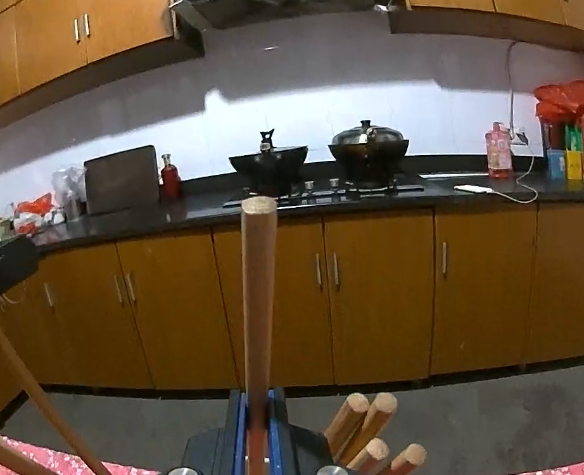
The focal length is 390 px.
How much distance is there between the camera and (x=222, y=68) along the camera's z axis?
5.655 ft

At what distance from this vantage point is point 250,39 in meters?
1.683

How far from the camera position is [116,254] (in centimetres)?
135.2

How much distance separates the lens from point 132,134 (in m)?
1.817

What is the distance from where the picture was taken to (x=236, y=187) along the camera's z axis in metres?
1.833

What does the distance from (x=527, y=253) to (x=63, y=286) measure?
1.803 meters

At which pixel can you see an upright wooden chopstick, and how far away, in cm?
(256,297), 8.6 cm

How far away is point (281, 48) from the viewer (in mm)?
1685

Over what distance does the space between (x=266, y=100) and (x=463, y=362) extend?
55.23 inches

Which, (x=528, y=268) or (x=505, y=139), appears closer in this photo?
(x=528, y=268)

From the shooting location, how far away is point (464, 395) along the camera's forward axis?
4.367 feet

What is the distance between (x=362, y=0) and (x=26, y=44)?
153.2cm

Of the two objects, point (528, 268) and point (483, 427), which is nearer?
point (483, 427)

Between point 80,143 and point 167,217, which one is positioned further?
point 80,143

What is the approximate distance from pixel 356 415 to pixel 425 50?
189.2 centimetres

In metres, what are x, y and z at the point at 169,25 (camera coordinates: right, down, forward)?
(-0.454, -0.863, 1.340)

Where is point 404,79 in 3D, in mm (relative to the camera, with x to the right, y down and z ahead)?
(526, -747, 1670)

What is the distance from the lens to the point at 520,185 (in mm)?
1313
